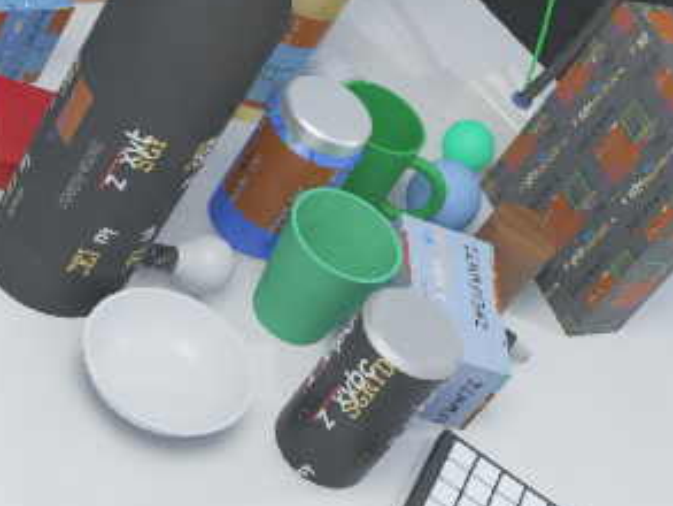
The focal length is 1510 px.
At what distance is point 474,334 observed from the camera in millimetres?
989

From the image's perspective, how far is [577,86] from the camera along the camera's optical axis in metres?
1.121

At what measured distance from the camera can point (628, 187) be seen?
1.084 m

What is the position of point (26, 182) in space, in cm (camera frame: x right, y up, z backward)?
(-17.1, 4.0, -88.2)

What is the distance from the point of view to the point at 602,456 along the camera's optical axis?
106.9 cm

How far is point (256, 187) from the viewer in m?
0.993

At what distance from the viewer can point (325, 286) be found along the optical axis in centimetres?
94.8

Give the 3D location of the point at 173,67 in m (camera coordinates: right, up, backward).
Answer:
(-0.082, 0.095, -0.792)

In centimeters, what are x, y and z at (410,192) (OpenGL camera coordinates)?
(5.4, 4.5, -112.0)

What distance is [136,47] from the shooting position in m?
0.793

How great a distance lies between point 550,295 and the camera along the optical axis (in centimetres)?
115.2

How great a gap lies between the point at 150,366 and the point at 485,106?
41.2 cm

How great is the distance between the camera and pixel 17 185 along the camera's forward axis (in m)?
0.892
